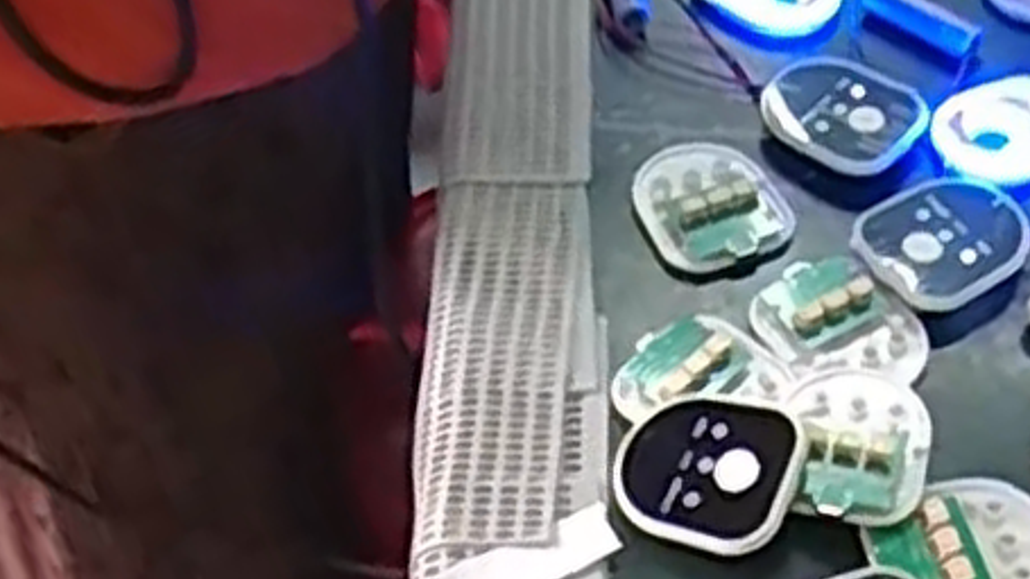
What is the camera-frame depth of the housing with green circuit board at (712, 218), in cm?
52.8
